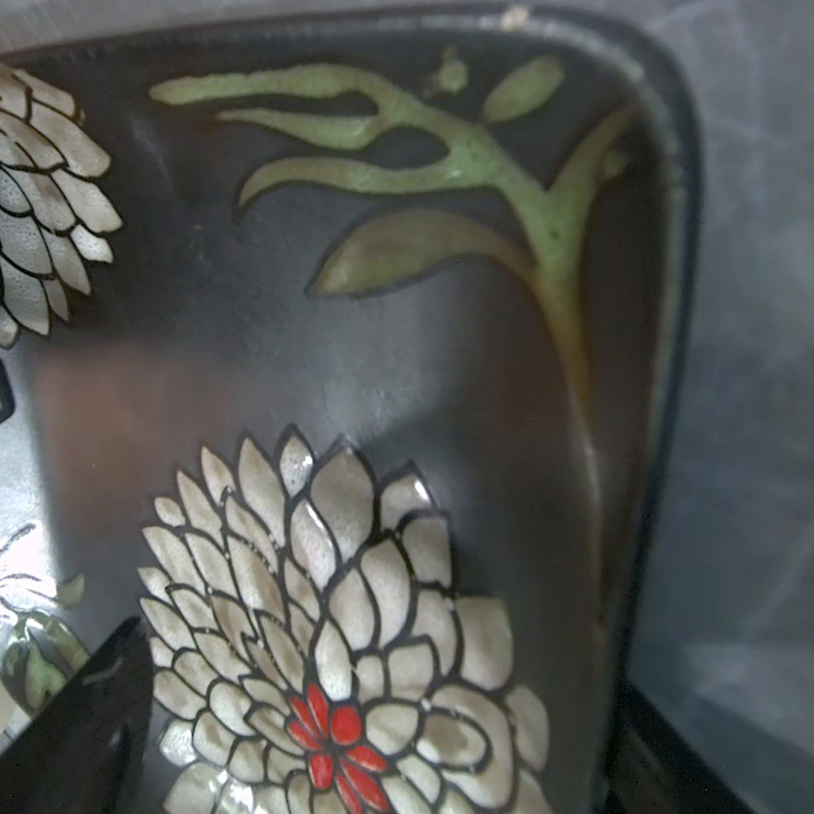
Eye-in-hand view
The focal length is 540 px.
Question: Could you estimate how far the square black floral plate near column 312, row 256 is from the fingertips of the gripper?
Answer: 65 mm

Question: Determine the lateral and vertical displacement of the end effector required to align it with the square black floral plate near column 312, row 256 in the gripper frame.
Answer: 4 mm to the left; 56 mm up

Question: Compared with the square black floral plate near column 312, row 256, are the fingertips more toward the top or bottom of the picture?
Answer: bottom

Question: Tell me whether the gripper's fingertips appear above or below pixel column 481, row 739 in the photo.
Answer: above

